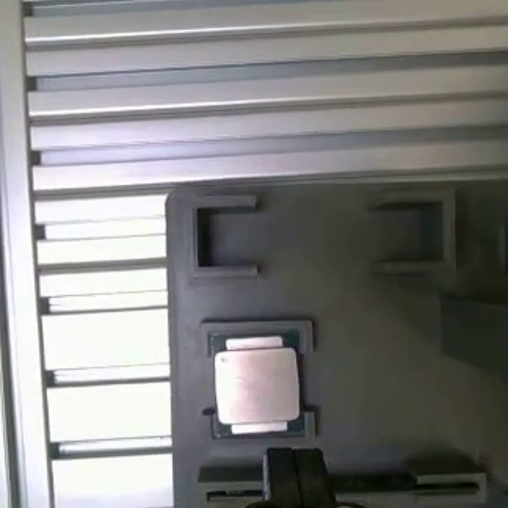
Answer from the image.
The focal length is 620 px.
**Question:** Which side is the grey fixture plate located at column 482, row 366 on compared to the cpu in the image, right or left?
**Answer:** right

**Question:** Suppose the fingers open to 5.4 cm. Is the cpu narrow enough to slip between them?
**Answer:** yes

